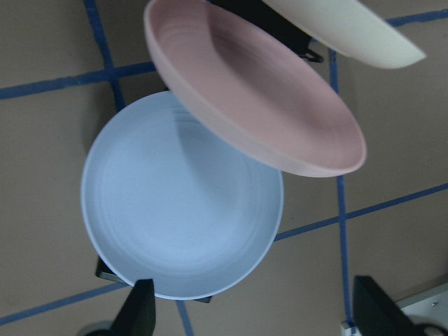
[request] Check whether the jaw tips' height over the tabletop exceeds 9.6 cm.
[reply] yes
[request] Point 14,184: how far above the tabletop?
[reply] approx. 0.0 cm
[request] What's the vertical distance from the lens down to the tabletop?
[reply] approx. 35.0 cm
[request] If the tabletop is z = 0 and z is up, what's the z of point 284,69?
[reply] approx. 4.4 cm
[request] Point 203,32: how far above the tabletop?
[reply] approx. 5.6 cm
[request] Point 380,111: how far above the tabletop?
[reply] approx. 0.0 cm
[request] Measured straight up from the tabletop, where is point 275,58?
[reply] approx. 4.1 cm
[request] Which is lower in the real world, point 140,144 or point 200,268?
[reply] point 140,144
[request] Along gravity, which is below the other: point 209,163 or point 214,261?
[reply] point 209,163
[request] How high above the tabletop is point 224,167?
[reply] approx. 2.2 cm
